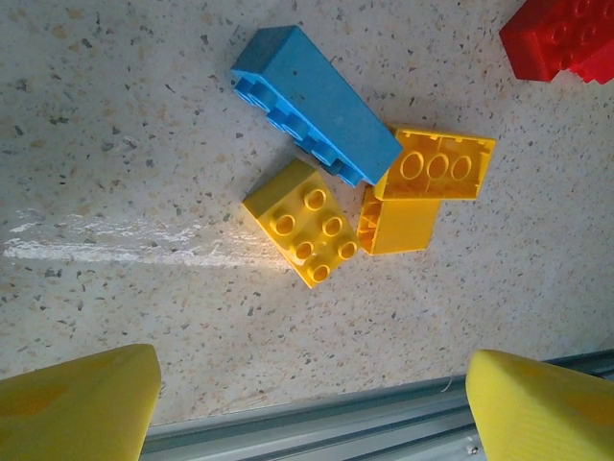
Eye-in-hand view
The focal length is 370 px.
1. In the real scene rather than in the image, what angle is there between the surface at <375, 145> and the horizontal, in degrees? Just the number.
1
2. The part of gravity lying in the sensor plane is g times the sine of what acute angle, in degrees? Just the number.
37
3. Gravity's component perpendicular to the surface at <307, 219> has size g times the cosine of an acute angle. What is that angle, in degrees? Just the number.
3
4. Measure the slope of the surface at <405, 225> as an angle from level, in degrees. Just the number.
1
